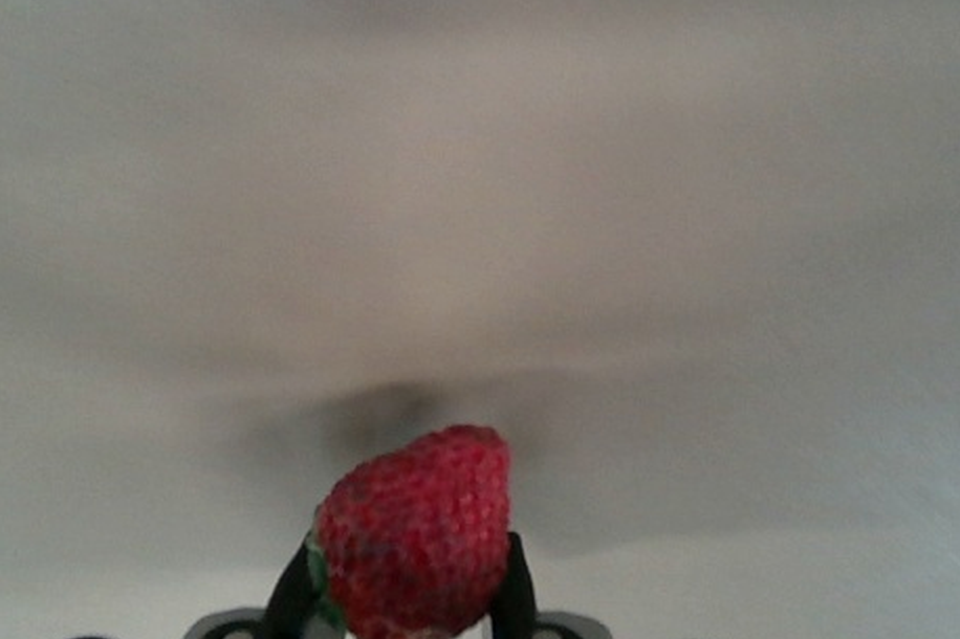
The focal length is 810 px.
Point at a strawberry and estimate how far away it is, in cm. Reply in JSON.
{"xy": [407, 543], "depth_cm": 12.9}
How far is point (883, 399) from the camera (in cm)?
15.4
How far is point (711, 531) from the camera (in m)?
0.17
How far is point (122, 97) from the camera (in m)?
0.12
